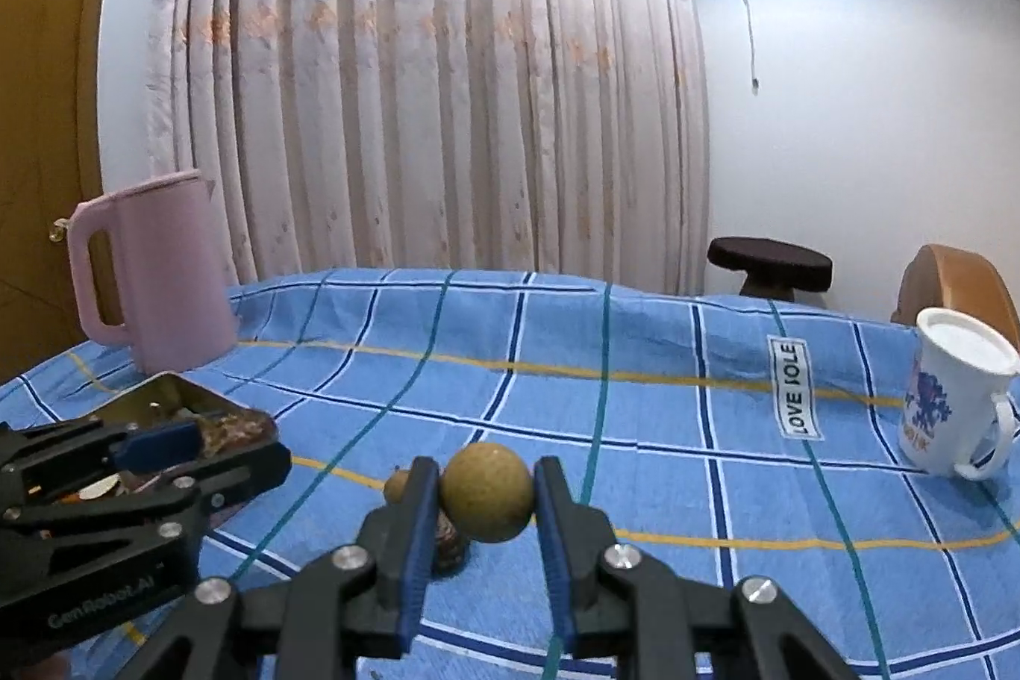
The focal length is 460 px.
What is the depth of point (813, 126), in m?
1.648
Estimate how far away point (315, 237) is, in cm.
112.3
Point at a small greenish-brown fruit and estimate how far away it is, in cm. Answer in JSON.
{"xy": [485, 490], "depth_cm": 10.6}
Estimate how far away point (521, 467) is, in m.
0.112
